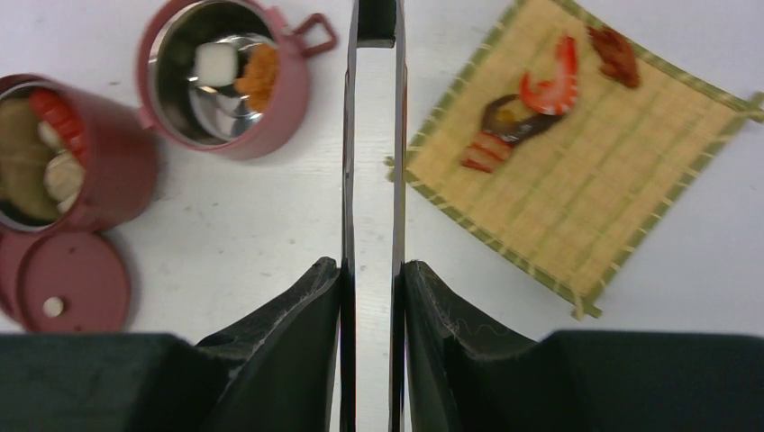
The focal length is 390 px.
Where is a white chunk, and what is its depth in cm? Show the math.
Pixel: (215, 65)
Edge pixels: (216, 43), (216, 86)
Size in pixels = 86 - 43 = 43 px
True size: about 4.2 cm
Depth = focal length * true size / size in pixels = 390 * 4.2 / 43 = 38.1 cm
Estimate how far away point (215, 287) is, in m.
0.416
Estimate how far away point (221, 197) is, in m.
0.412
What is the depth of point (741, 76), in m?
0.323
